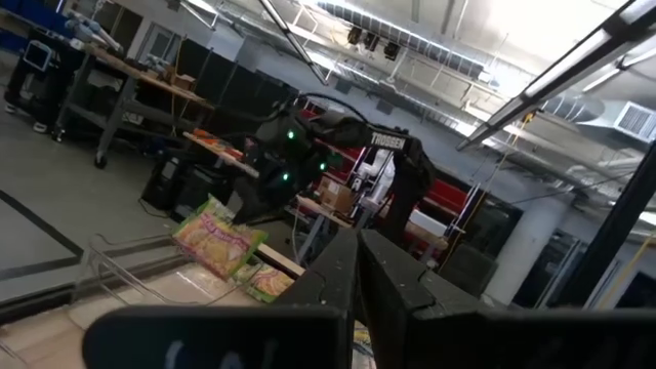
nearer the camera, the surface at x=245, y=100 or the surface at x=420, y=154 ... surface at x=420, y=154
Euclidean the surface at x=456, y=53–the surface at x=486, y=70 (m) ... 0.36
nearest to cam (the surface at x=486, y=70|the surface at x=575, y=33) ... surface at x=575, y=33
distance camera to the surface at x=99, y=122 (m) ... 3.47
camera range to the surface at x=352, y=81 (m) ... 4.82
distance the surface at x=245, y=100 to the surface at x=352, y=81 (m) ... 1.55
the surface at x=456, y=53 z-depth (m) ... 3.51
the surface at x=99, y=122 distance from the surface at x=575, y=33 (m) ... 4.59
